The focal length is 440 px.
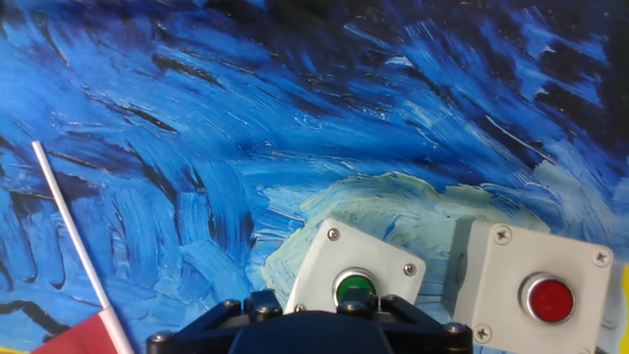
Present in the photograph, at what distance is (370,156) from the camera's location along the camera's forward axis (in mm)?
345

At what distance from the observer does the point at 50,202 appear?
1.169 feet

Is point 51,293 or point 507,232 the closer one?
point 507,232

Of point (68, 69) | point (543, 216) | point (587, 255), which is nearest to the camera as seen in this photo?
point (587, 255)

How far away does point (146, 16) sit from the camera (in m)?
0.359

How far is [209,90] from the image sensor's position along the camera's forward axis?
0.355 metres

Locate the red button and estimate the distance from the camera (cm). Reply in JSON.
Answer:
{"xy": [548, 297], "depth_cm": 24.8}

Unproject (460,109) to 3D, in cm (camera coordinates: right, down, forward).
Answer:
(11.1, -4.9, 34.5)

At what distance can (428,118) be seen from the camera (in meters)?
0.346

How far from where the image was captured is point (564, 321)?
9.80 inches

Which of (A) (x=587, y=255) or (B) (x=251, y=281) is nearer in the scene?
(A) (x=587, y=255)

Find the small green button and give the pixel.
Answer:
[355,288]

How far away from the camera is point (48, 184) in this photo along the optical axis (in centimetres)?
35.7

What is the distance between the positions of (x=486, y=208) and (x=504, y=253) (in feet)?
0.274

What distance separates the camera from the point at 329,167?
0.345m

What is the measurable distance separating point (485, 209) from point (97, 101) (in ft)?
1.039

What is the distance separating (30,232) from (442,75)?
13.74 inches

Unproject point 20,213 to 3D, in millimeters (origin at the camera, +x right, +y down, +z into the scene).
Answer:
(-238, 33, 357)

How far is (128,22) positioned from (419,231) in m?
0.285
